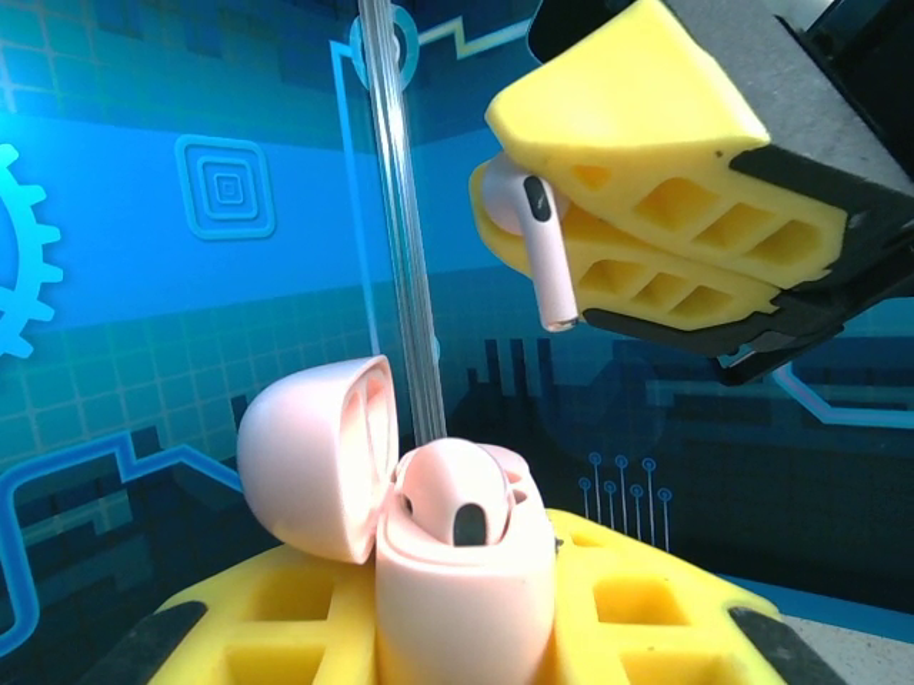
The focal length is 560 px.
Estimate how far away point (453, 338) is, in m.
0.867
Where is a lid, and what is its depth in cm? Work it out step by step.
Position in the image: (319, 438)
Edges: (318, 367), (318, 555)
Size in the image = 555 - 367 = 188 px
Physical size ≈ 2.3 cm
Distance from the camera = focal length * physical size / size in the image = 560 * 2.3 / 188 = 6.9 cm
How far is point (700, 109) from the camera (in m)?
0.082
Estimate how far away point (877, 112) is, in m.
0.109
